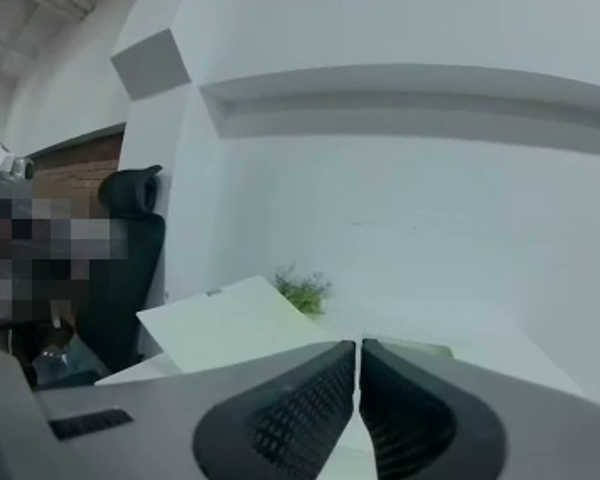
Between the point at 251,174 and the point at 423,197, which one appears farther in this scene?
the point at 251,174

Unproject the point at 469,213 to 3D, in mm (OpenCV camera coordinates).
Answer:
(485, -74, 625)

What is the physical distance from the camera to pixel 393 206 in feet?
2.363

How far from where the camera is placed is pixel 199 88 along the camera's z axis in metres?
0.847

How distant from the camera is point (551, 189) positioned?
0.509 m

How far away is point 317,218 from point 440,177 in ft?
1.335

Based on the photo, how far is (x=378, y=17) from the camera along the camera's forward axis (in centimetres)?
56.9

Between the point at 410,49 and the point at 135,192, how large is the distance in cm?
85.2

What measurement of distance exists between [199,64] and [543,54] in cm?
111.7

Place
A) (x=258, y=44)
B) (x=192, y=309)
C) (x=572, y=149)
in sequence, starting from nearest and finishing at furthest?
1. (x=192, y=309)
2. (x=572, y=149)
3. (x=258, y=44)

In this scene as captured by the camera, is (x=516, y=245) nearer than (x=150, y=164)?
Yes

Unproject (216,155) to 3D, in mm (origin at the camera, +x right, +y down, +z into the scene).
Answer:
(-337, -324, 989)

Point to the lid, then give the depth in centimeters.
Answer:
[231, 322], 43.1 centimeters

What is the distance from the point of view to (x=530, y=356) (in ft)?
1.357

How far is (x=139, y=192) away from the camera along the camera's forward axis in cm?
69.4

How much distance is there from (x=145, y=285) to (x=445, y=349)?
75.7cm

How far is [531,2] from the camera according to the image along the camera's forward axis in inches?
14.30

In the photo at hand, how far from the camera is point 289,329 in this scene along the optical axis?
19.70 inches
